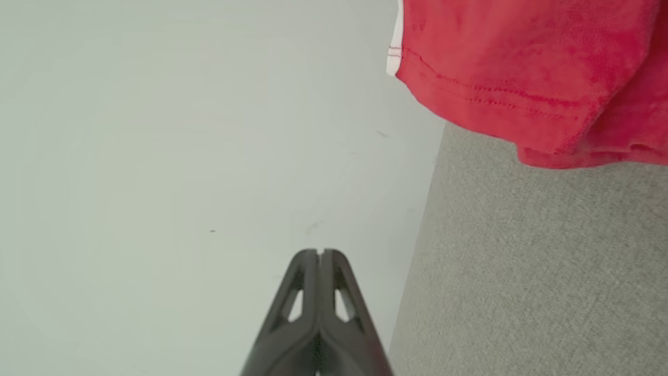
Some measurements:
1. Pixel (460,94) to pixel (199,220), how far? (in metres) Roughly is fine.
It comes to 0.58 metres.
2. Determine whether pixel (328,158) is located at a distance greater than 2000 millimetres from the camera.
No
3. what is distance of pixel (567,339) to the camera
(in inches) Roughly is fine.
Maybe 8 inches.
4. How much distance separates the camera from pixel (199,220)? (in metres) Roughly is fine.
Depth: 0.71 metres.
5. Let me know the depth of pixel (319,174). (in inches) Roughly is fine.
Close to 27 inches.
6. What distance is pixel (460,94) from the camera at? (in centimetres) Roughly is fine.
Depth: 20 centimetres.
